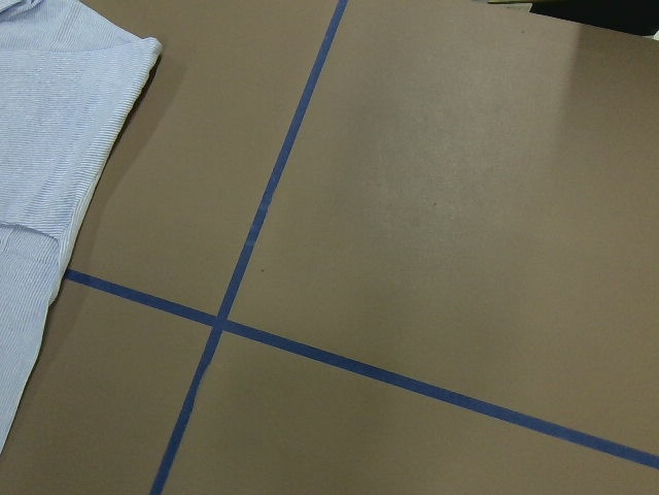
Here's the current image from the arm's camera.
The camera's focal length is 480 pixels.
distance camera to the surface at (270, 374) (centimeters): 41
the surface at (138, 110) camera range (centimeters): 49
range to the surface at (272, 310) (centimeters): 43
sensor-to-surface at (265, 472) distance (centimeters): 39
